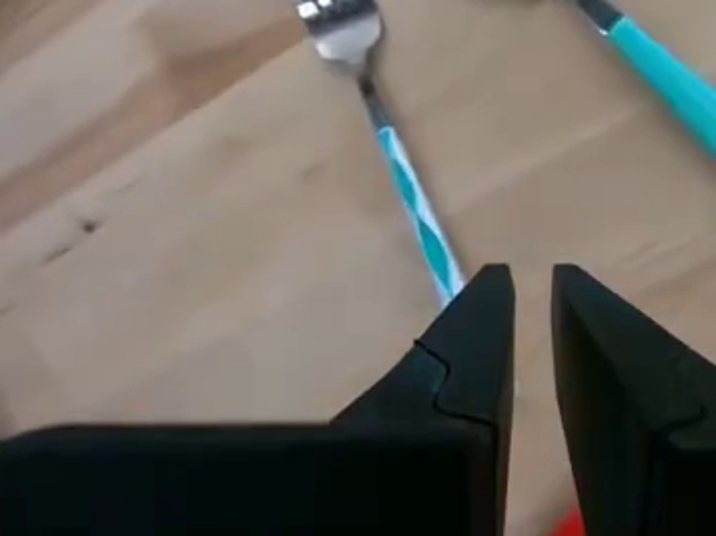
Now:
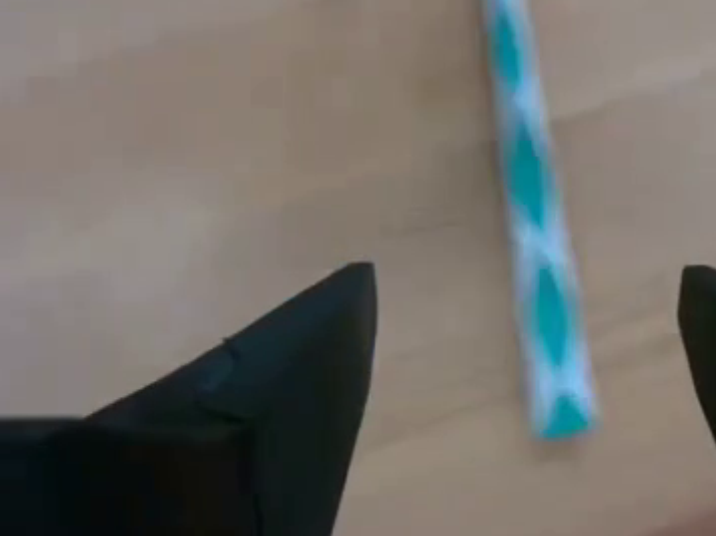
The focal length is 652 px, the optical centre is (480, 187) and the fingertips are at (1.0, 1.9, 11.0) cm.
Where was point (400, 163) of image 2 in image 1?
[363, 258]
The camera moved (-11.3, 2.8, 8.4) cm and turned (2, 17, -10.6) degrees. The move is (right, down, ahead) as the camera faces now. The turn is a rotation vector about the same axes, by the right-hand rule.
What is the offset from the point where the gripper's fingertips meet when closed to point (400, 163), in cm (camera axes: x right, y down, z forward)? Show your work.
In image 1: (363, 258)
Lens distortion: small
Corrected for the turn = (363, 258) rotated by (-2, -17, 10.6) degrees = (130, 246)
Parallax in x = 130 - 400 = -270 px
Pixels from centre = 130 - 480 = -350 px
Depth = (focal length × move right - pixels from centre × move ahead) / parallax = (652 × (-11.3) - (-350) × 8.4) / (-270) = (-7367.6 - (-2940)) / (-270) = -4427.6 / (-270) = 16.4 cm
Right of the camera = (x - centre x) × depth / focal length = (400 - 480) × 16.4 / 652 = -2.0 cm
Down from the camera = (y - centre y) × depth / focal length = (163 - 187) × 16.4 / 652 = -0.6 cm
From the fingertips = (right, down, depth) - fingertips = (-2.0, -0.6, 16.4) - (1.0, 1.9, 11.0) = (-3.0, -2.5, 5.4) cm
Between the fingers? no
